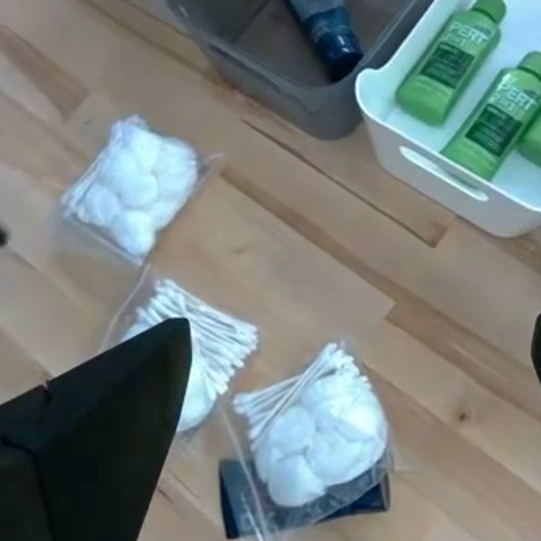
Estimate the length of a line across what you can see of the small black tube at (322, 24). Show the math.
Actual size ~ 3.4 cm
Edges: (304, 34), (347, 13)
Size in pixels = sqrt((347 - 304)**2 + (34 - 13)**2) = 48 px
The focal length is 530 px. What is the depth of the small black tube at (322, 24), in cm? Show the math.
Distance from the camera = focal length * actual size / size in pixels = 530 * 3.4 / 48 = 37.5 cm
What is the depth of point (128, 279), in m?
0.36
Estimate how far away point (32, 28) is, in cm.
42.7
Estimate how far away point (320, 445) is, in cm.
29.1
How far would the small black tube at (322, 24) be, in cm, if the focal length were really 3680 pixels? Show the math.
Distance from the camera = focal length * actual size / size in pixels = 3680 * 3.4 / 48 = 260.7 cm
